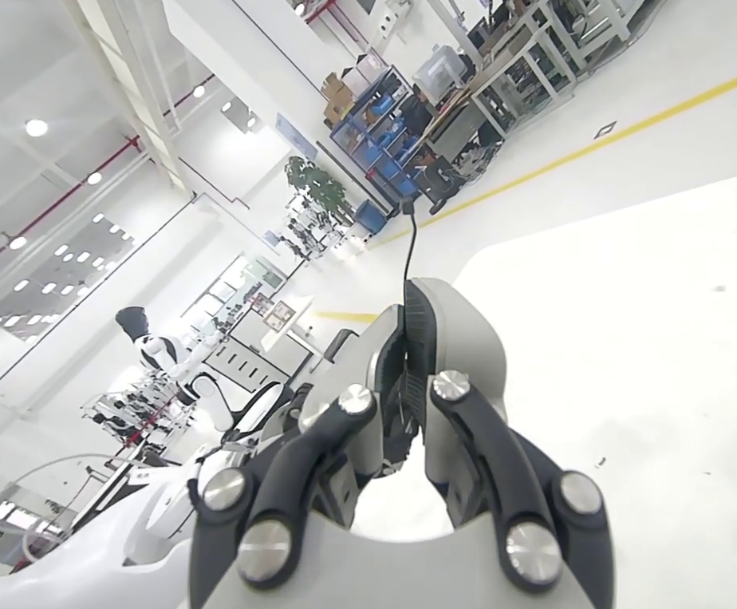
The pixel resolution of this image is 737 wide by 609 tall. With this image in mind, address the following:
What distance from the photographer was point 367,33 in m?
6.012

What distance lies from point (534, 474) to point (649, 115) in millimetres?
2749

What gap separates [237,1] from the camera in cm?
450.6

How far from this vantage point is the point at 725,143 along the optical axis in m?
1.347

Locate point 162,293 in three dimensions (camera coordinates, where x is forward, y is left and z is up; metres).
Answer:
(6.550, 3.504, 0.200)

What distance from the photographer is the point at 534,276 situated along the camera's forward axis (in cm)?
57.4

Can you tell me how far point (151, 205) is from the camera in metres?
6.807

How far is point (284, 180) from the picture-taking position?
21.665 feet

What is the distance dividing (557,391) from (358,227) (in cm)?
561.2

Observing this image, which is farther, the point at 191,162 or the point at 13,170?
the point at 191,162

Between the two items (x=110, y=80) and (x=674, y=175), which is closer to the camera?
(x=674, y=175)

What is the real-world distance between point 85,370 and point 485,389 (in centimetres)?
755.8

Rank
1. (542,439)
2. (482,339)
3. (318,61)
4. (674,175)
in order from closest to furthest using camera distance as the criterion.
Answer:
(482,339)
(542,439)
(674,175)
(318,61)

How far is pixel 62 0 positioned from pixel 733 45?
6395 mm

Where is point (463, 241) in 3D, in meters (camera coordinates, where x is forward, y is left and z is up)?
(2.941, -0.820, 0.535)

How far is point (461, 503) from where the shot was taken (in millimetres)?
81

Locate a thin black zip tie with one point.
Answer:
[411, 250]

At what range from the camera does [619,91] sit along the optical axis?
2460mm
